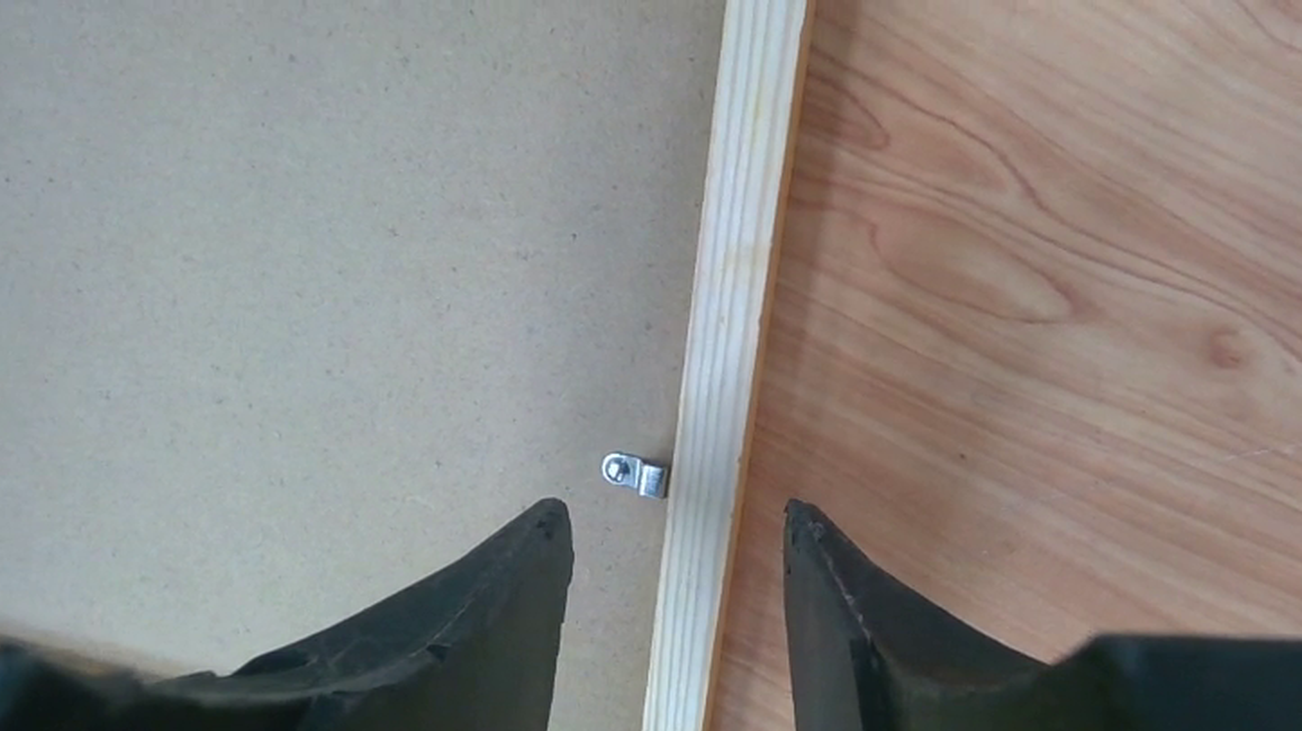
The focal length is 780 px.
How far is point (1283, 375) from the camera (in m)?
0.155
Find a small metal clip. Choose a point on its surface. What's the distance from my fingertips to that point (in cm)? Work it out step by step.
Where the fingertips would meet: pixel (667, 521), depth ≈ 14.9 cm
Small metal clip: pixel (629, 472), depth ≈ 18.3 cm
Ahead = object depth − fingertip depth = 18.3 − 14.9 = 3.4 cm
Right of the fingertips ≈ -1.0 cm
Down from the fingertips ≈ -0.7 cm
Distance = √(ahead² + right² + down²) = √(3.4² + (-1.0)² + (-0.7)²) = 3.6 cm
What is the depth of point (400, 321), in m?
0.185
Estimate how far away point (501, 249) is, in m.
0.176
